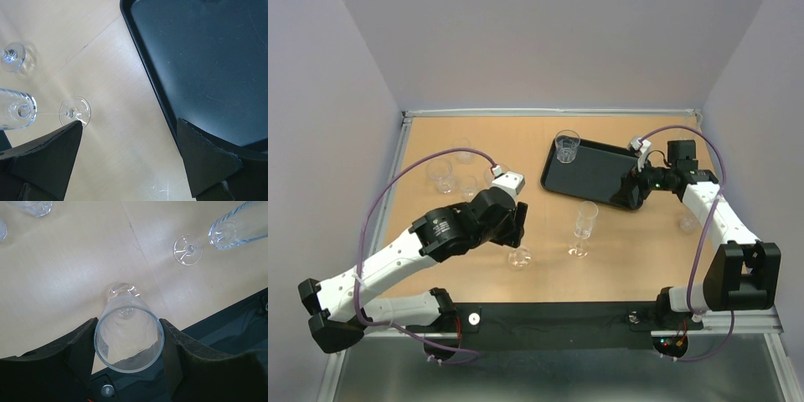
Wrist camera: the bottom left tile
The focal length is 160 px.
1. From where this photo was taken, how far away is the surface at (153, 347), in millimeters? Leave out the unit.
130
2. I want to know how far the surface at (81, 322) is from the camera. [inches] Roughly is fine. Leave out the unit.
14
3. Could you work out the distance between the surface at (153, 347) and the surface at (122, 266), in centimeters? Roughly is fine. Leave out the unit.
25
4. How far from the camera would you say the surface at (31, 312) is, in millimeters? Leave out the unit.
334
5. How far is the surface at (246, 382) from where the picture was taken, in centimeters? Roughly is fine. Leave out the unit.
4
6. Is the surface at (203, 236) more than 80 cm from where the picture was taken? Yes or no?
no
